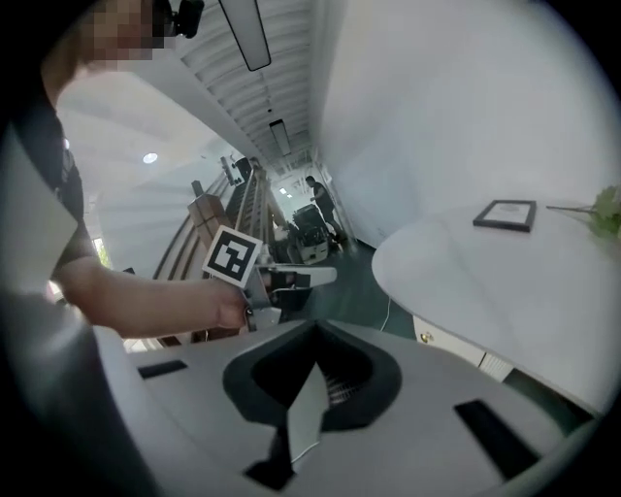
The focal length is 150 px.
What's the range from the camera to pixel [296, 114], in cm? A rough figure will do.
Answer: 201
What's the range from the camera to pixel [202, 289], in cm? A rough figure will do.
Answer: 16
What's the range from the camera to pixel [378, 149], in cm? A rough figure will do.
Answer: 97
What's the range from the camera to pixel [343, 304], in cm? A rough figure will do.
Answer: 141
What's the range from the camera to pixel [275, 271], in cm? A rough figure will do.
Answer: 20
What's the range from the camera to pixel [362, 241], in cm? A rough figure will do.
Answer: 260
